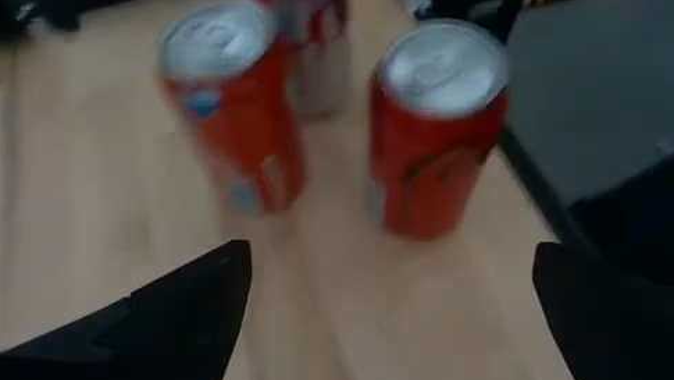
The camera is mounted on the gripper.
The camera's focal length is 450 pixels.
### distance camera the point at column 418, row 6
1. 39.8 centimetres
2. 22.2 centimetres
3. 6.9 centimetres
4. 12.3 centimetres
1. 39.8 centimetres

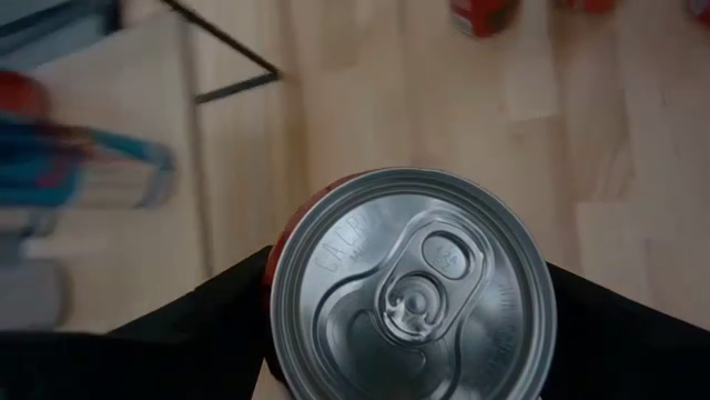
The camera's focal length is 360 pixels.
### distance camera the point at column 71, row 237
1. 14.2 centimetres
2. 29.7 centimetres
2. 29.7 centimetres

